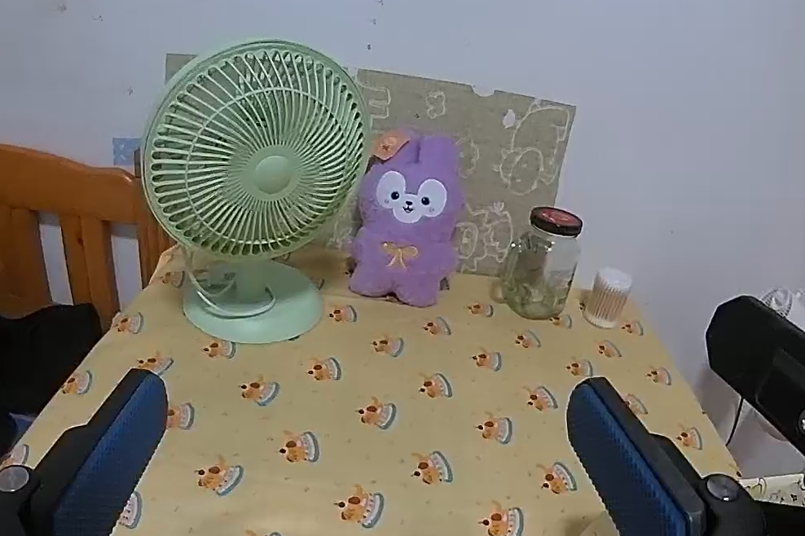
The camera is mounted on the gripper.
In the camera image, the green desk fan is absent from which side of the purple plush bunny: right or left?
right
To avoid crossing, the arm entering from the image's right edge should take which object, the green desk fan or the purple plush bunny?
the purple plush bunny
